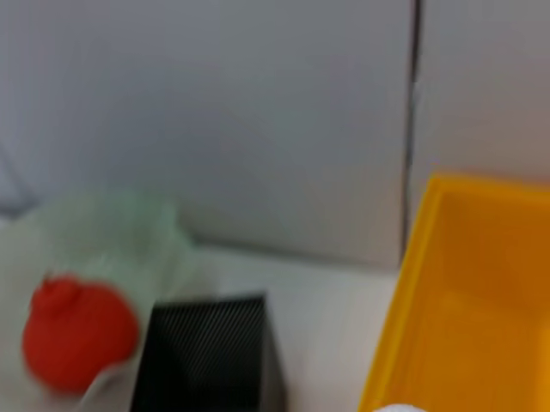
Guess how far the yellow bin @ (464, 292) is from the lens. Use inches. around 15.9in
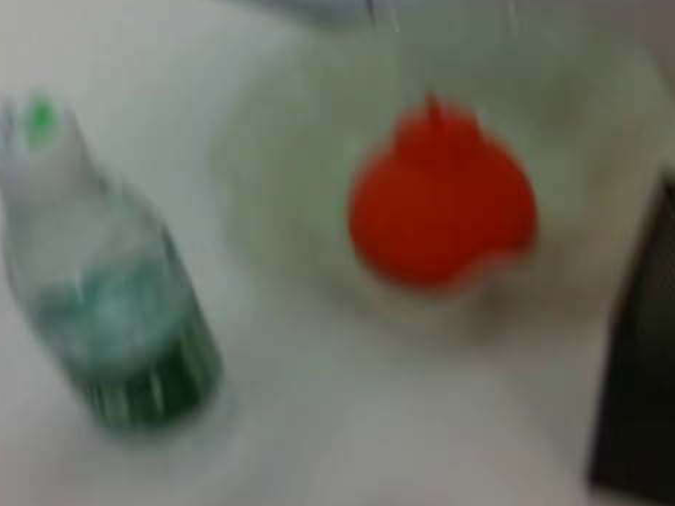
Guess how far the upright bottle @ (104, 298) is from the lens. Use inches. around 12.0in
